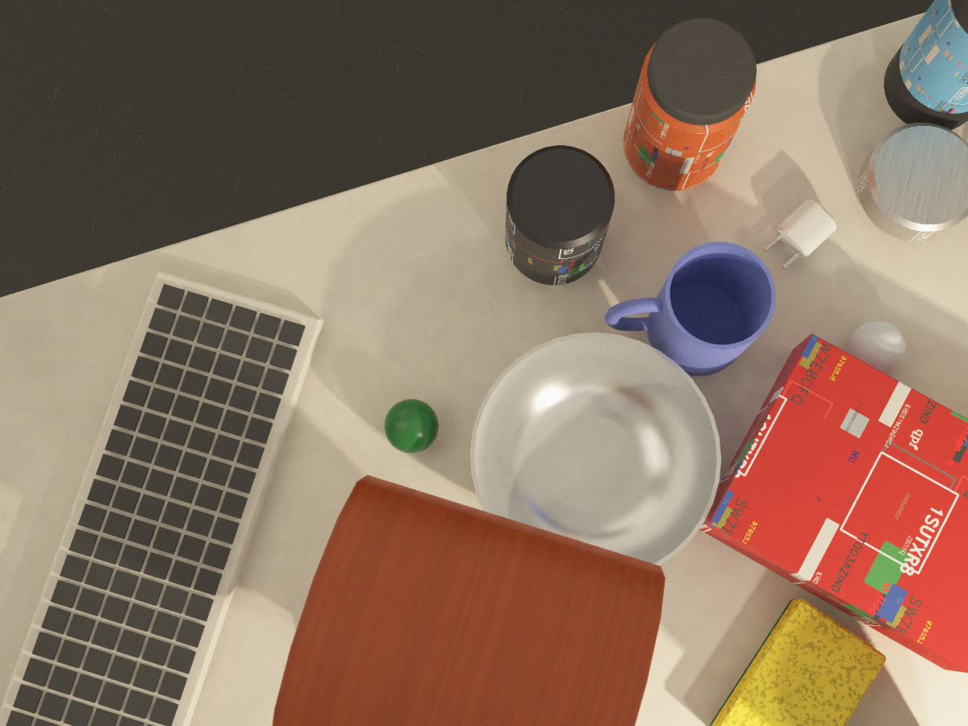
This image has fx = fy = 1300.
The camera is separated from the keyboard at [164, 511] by 37.2 in.
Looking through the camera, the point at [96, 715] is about 36.1 in away.
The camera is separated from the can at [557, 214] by 34.8 in.
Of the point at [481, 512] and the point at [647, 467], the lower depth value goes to the point at [481, 512].
